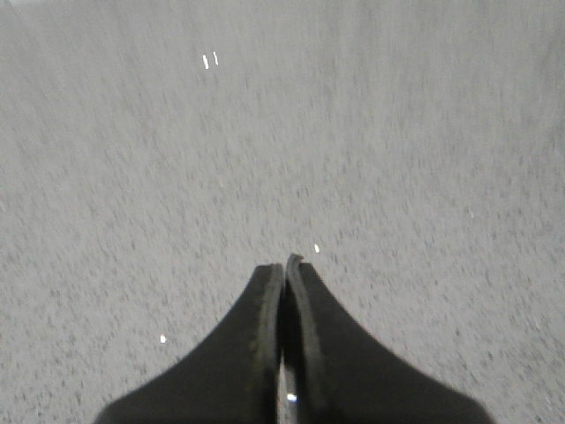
the point at (321, 385) vs the point at (549, 359), which is further away
The point at (549, 359).
Depth of the point at (48, 114) minus depth of the point at (331, 324)? In inches, please. A rough figure will do. Spell it out.
Thirteen inches.
How much distance separates the camera from the point at (39, 156)? In inches, please. A rough figure will do. Spell it out.
Fifteen inches.
Quick check: how far is the point at (252, 200) from the point at (549, 359)? In inches, please. A rough figure will do. Spell it out.
Eight inches.
In the actual world, the point at (39, 156) is how far from the point at (48, 114)? In inches, please. A rough figure will do. Spell it out.
Two inches.
i need the depth for the point at (119, 374)
In inches, please. A rough figure will do. Spell it out.
Ten inches.
Find the distance between the point at (252, 200) and the camera. In inches, please. A rough figure will do. Spell it out.
Thirteen inches.
